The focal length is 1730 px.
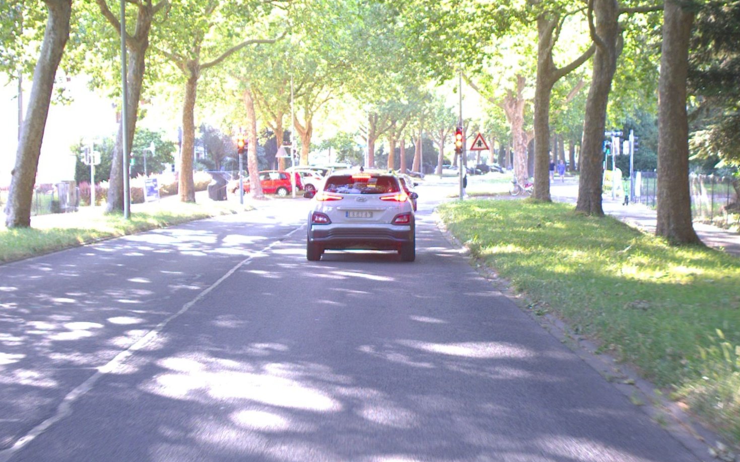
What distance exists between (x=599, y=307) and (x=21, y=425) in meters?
8.18

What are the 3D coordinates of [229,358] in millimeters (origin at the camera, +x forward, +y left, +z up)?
(13484, 1099, -990)

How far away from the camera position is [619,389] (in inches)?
463

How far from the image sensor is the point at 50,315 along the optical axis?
17.5 m

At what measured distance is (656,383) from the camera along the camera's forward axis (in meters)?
11.9

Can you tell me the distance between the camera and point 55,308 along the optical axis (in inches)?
723

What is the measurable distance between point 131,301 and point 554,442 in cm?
1014

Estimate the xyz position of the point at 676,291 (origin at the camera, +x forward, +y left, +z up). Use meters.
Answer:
(17.67, -3.14, -0.61)

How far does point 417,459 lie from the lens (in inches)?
356

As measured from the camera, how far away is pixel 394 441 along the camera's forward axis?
31.6 ft

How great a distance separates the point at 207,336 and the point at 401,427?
5.46 metres

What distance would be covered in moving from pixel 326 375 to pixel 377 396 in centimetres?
107

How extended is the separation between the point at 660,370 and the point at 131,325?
19.6 feet

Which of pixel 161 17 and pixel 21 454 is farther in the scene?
pixel 161 17

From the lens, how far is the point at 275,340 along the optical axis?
1489 centimetres

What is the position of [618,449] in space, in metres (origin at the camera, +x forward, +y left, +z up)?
(9.32, -1.34, -1.17)

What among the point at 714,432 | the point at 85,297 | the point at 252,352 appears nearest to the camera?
the point at 714,432

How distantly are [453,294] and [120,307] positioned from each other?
4.23m

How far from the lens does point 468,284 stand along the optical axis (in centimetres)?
2240

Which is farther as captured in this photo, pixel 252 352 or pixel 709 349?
pixel 252 352

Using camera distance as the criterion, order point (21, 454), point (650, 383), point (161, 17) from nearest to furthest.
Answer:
1. point (21, 454)
2. point (650, 383)
3. point (161, 17)

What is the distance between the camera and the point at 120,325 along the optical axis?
16.6 meters

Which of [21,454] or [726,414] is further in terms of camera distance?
[726,414]
